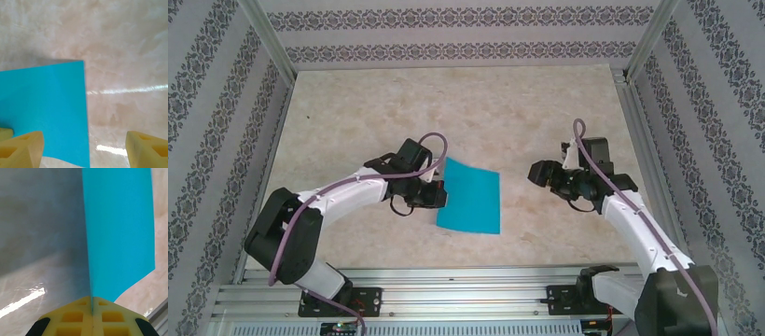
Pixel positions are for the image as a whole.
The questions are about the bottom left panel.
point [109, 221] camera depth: 160 mm
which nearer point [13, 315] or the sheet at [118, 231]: point [13, 315]
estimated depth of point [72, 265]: 148 mm
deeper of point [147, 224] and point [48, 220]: point [147, 224]
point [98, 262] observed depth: 161 mm
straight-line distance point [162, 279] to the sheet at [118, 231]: 141 mm
